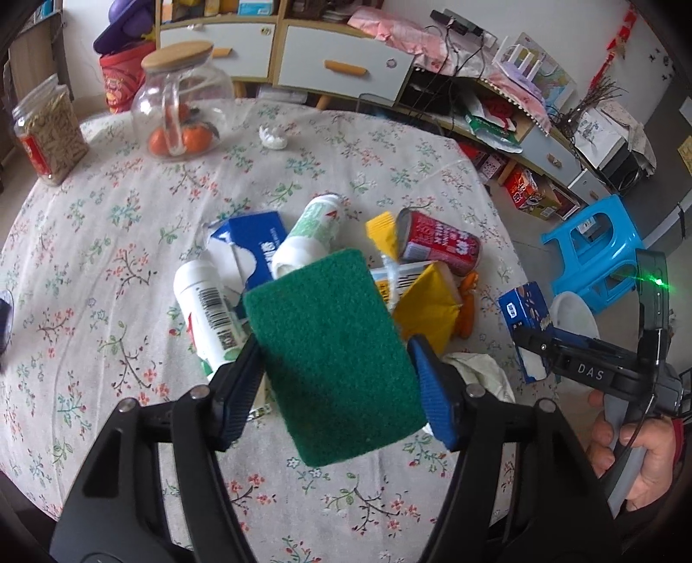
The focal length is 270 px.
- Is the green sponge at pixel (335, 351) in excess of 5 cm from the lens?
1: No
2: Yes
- 2
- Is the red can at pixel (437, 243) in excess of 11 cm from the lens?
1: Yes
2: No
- 1
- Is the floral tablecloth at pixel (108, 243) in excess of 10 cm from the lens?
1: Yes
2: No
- 1
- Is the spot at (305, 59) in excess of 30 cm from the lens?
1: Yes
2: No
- 1
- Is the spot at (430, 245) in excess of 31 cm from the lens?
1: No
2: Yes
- 1
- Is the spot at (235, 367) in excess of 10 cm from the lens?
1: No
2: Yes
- 1
